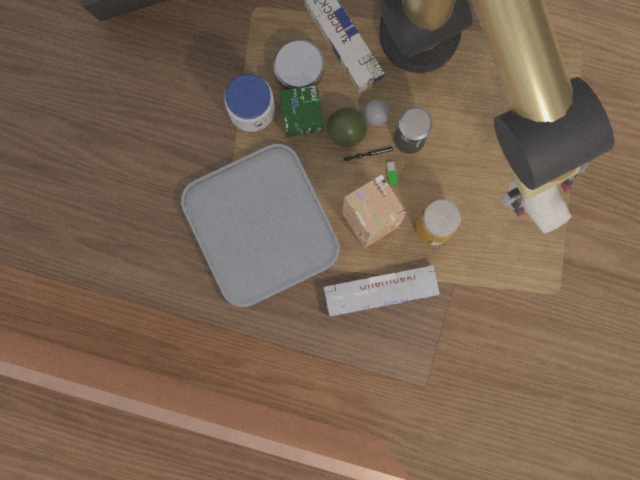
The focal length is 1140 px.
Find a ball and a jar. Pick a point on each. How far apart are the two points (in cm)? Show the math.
Ball: pixel (376, 113), depth ≈ 187.9 cm
Jar: pixel (438, 222), depth ≈ 177.4 cm
Difference across the image ≈ 20.3 cm
Depth difference = 187.9 − 177.4 = 10.5 cm
Total distance = √(difference across the image² + depth difference²) = √(20.3² + 10.5²) = 22.9 cm
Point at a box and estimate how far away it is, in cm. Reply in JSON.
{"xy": [373, 211], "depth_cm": 170.8}
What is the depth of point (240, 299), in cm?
188.7
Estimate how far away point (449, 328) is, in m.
2.63
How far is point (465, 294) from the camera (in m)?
2.64
